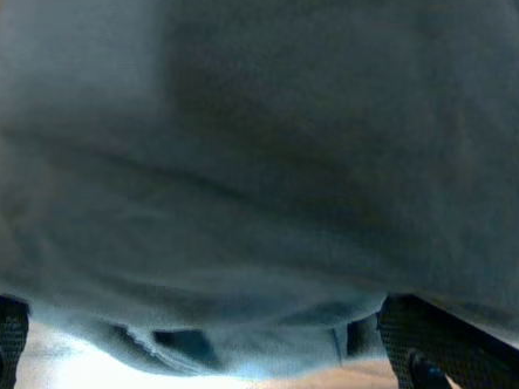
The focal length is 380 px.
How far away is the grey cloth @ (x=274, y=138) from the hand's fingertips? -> About 56mm
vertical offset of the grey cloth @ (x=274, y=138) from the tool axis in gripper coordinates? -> 31mm up
